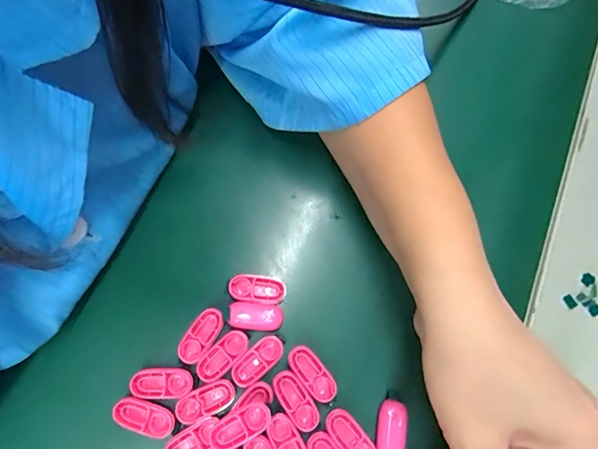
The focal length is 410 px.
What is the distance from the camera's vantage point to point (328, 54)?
20.8cm

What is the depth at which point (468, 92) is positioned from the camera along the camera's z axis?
0.415 meters

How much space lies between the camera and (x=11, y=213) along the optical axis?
197 mm

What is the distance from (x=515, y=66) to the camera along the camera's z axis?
0.359m

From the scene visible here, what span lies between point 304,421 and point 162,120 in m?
0.190

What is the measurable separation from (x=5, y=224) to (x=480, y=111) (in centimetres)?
40.8

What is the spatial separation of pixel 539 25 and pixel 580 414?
0.282 metres

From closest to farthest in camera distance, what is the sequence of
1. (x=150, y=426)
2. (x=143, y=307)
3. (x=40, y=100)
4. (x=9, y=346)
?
(x=40, y=100)
(x=9, y=346)
(x=150, y=426)
(x=143, y=307)

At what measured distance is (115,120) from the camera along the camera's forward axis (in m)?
0.215

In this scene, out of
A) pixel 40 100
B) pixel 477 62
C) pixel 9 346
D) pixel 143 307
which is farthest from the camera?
pixel 477 62

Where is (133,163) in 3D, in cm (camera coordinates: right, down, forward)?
(-9.8, -3.6, 23.7)

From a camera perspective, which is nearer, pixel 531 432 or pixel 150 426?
pixel 531 432

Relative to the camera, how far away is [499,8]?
0.333 meters

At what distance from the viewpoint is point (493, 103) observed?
0.400m

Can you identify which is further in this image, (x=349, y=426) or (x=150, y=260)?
(x=150, y=260)

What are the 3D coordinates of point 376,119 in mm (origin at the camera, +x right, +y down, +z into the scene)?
(39, -54, 214)

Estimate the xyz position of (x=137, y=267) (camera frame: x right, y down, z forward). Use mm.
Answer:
(-133, 35, 326)

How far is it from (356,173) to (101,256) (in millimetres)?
158

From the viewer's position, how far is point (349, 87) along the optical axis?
0.211 m

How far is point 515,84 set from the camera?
37.0cm

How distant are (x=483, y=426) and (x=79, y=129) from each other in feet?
0.707

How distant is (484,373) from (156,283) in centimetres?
24.7

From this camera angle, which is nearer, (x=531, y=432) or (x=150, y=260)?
(x=531, y=432)
